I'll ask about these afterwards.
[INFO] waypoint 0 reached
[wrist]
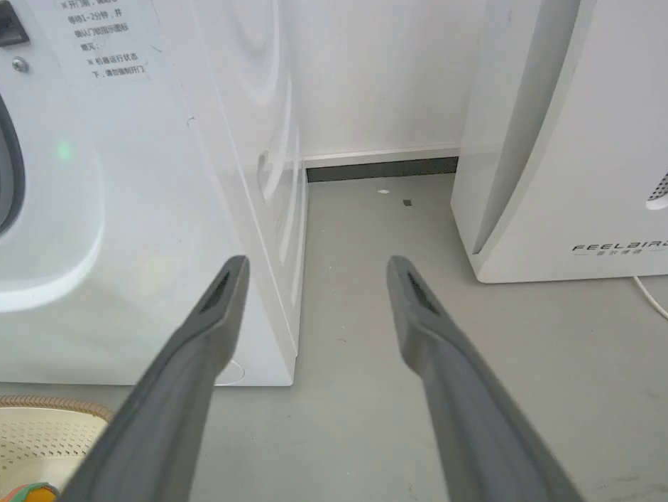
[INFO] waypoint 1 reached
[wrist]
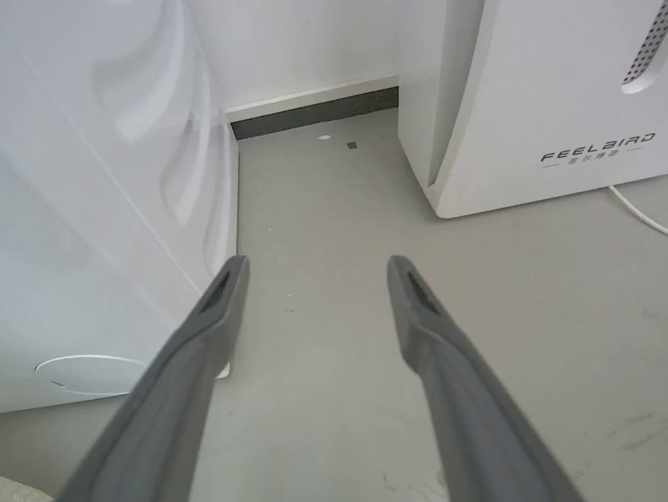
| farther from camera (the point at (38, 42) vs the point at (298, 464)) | point at (298, 464) |
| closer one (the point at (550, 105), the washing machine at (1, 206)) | washing machine at (1, 206) |
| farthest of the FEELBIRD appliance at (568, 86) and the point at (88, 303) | FEELBIRD appliance at (568, 86) |
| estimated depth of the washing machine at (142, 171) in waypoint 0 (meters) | 0.22 |
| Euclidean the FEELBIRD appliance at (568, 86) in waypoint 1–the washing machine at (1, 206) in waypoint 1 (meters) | 0.46 |
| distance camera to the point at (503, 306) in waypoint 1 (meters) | 0.43 |
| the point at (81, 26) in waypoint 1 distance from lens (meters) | 0.22 |
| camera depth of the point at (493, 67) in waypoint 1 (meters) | 0.32 |
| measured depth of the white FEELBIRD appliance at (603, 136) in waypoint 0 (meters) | 0.38 |
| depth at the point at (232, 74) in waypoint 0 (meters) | 0.28 |
